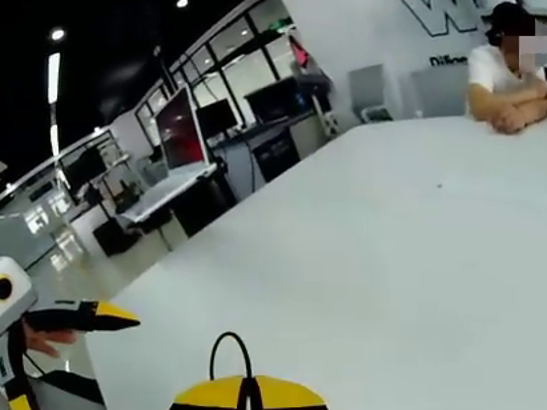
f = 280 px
pixel x=344, y=151 range from camera:
0.840 m.
distance from pixel x=344, y=151 to pixel x=296, y=286:
0.593 m.
pixel x=348, y=193 ↔ pixel x=189, y=129 distance:
0.455 m.
